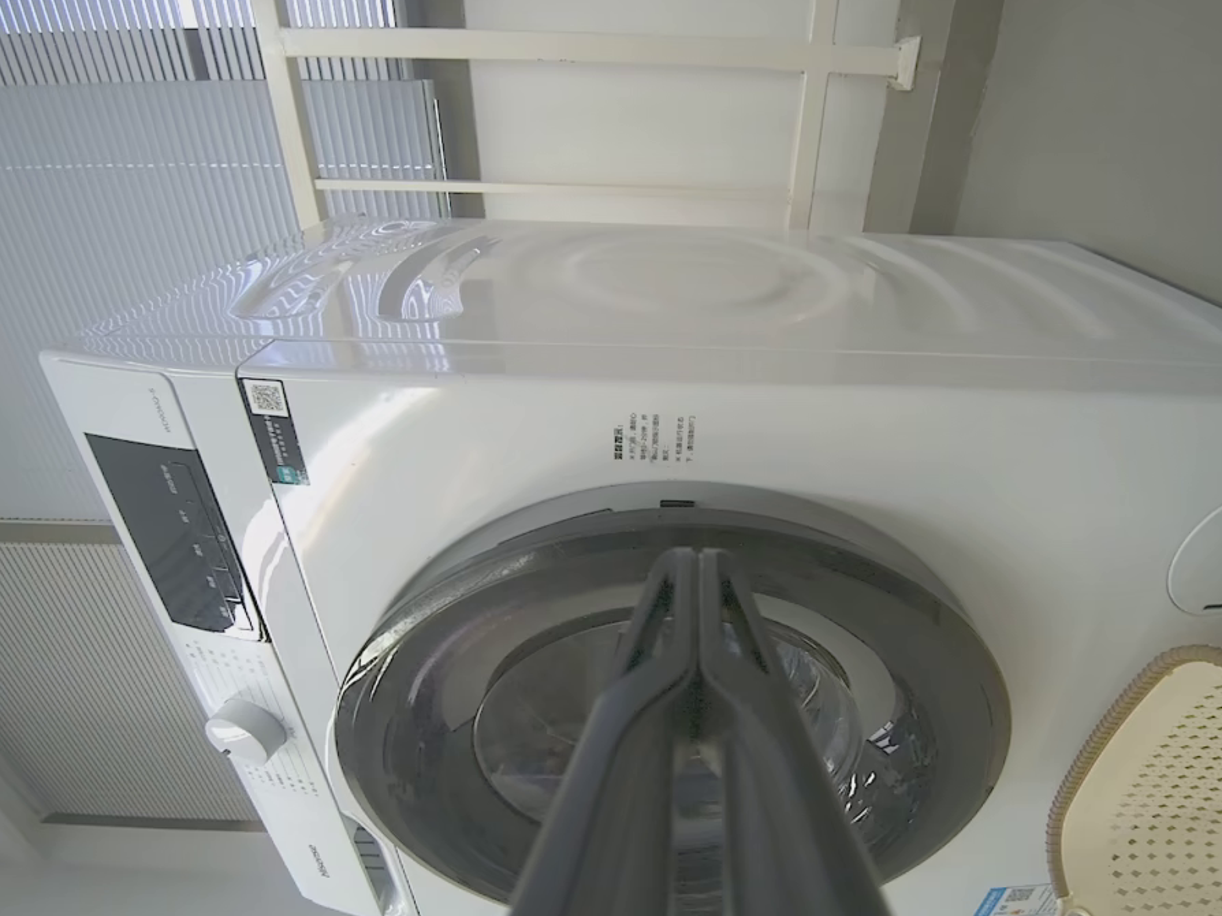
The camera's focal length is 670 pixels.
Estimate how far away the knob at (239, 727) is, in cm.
47.6
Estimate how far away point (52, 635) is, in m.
1.44
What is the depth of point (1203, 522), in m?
0.39
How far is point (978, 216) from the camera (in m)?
0.89
